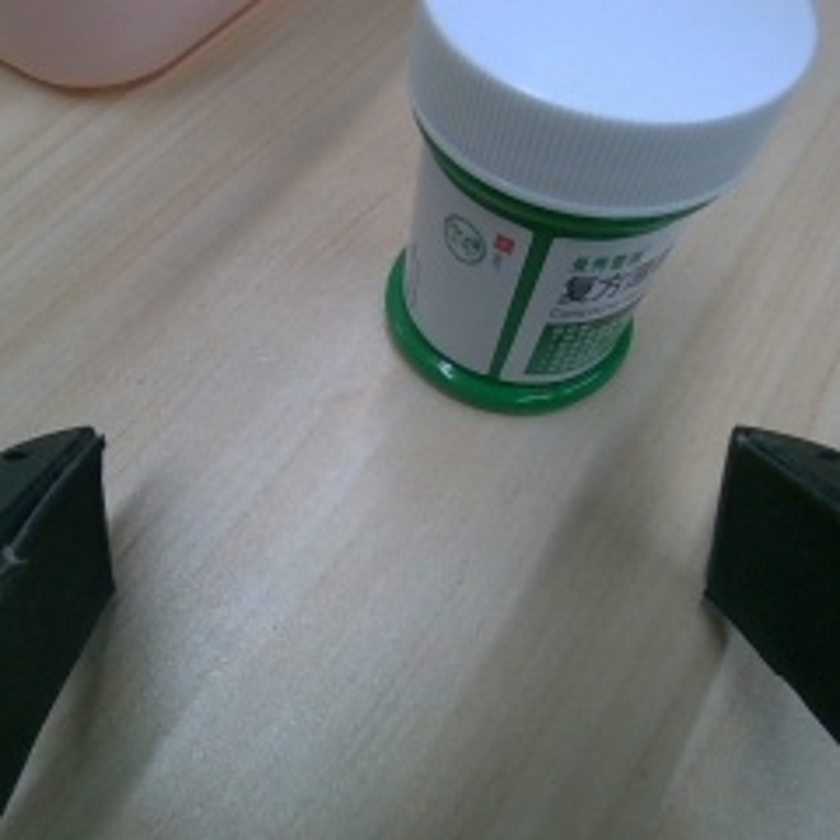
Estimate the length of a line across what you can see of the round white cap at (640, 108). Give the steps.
Actual size ≈ 3.5 cm
Edges: (414, 108), (778, 108)
Size in the image = 778 - 414 = 364 px
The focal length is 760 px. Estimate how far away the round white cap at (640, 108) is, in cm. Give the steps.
Depth = focal length · actual size / size in the image = 760 · 3.5 / 364 = 7.3 cm
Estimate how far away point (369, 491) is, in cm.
11.0
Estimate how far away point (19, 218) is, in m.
0.132
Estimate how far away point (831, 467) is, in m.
0.080
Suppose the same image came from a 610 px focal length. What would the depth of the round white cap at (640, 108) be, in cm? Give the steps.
Depth = focal length · actual size / size in the image = 610 · 3.5 / 364 = 5.9 cm
